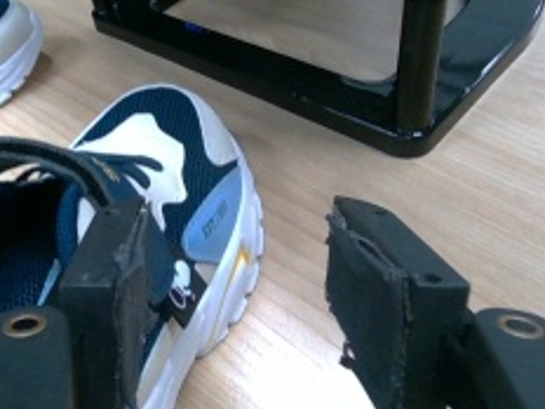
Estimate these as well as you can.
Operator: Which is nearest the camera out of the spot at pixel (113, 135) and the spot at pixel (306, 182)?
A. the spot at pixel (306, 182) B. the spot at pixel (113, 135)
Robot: B
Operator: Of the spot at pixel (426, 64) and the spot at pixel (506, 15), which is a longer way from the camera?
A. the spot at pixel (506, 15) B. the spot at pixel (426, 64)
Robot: A
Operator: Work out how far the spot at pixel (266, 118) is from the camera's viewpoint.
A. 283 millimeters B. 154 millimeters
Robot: A
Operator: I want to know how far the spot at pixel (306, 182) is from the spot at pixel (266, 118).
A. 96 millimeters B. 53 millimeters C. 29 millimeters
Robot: B
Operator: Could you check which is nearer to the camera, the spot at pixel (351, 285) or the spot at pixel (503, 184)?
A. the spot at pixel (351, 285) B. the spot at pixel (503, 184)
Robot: A
